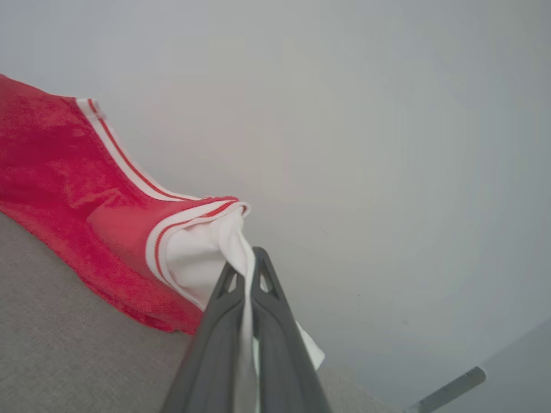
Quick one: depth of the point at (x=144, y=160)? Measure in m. about 0.409 meters
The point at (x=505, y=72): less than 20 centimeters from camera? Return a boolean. false
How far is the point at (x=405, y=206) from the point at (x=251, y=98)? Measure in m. about 0.208 meters
